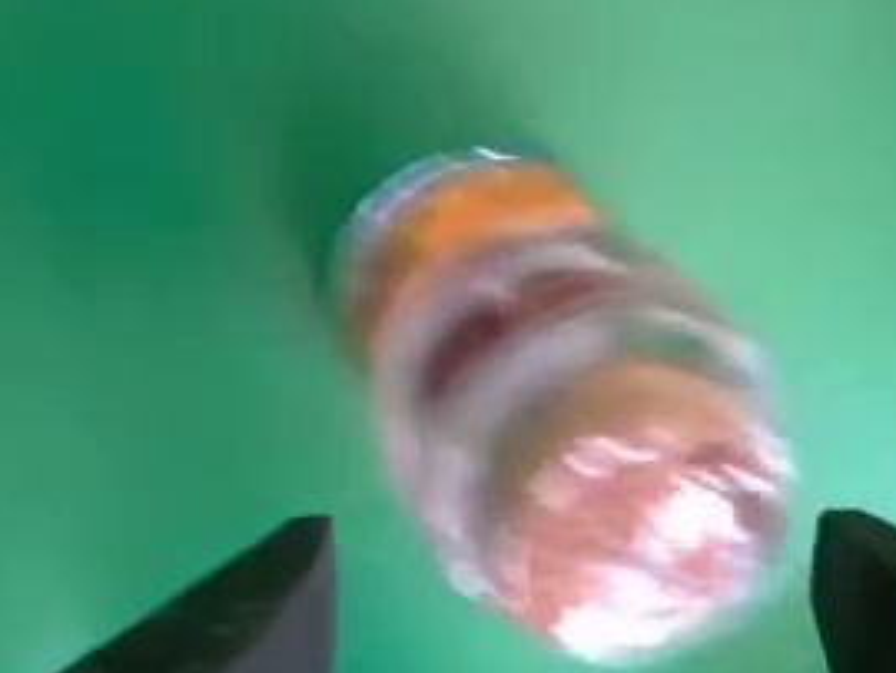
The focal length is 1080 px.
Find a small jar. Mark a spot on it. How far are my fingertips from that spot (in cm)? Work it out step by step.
Where the fingertips would meet: pixel (570, 582), depth ~ 10.9 cm
Small jar: pixel (562, 409), depth ~ 10.5 cm
Forward = object depth - fingertip depth = 10.5 - 10.9 = -0.4 cm
Right of the fingertips ~ -0.1 cm
Down from the fingertips ~ -1.8 cm
Distance = sqrt(forward**2 + right**2 + down**2) = sqrt((-0.4)**2 + (-0.1)**2 + (-1.8)**2) = 1.8 cm
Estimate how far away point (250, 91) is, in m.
0.135
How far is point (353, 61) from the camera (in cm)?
13.6
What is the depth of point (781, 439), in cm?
18.2
